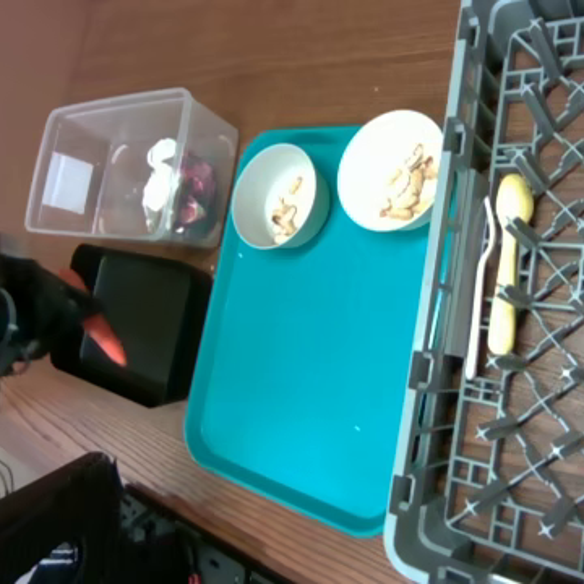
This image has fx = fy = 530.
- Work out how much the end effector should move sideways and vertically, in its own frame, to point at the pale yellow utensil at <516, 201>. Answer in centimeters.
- 12.5 centimeters right, 4.6 centimeters down.
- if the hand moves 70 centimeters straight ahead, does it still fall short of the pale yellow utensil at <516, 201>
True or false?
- False.
